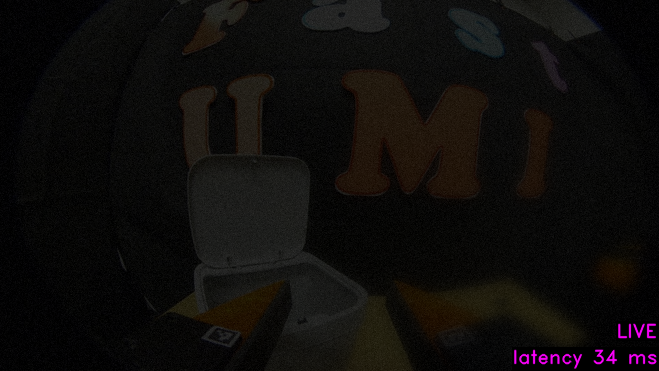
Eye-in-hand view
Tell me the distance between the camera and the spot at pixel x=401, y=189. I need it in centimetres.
The camera is 48.6 centimeters from the spot at pixel x=401, y=189.
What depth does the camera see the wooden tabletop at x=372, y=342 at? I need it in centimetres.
Somewhere near 40.7 centimeters.
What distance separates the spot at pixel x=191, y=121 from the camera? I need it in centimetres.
Its depth is about 51.9 centimeters.
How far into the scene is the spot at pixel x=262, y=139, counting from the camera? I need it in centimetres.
Close to 50.0 centimeters.
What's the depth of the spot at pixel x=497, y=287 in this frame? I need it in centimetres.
Estimated at 52.7 centimeters.
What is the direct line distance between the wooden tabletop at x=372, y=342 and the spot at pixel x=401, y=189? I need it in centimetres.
Estimated: 45.5 centimeters.
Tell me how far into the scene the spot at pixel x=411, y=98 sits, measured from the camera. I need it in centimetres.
The depth is 43.8 centimeters.
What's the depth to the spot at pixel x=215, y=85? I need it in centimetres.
That's 49.3 centimeters.
